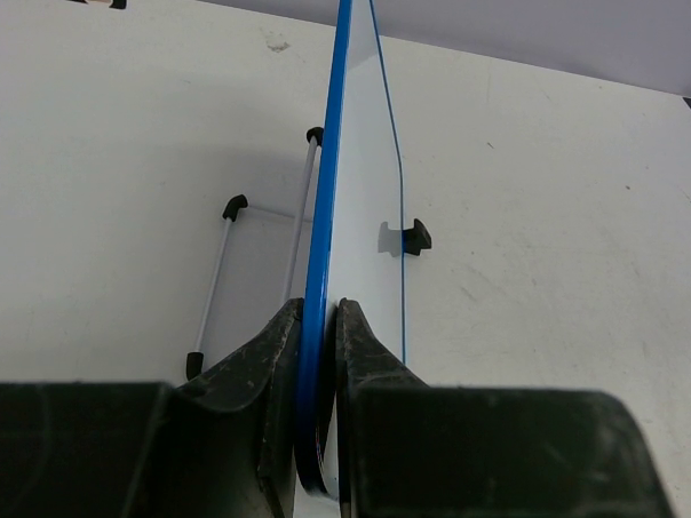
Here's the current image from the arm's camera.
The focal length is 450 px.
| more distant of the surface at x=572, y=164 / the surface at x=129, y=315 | the surface at x=572, y=164 |
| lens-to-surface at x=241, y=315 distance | 328 mm |
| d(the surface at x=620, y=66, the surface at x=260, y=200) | 646 mm |
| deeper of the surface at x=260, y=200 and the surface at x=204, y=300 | the surface at x=260, y=200 |
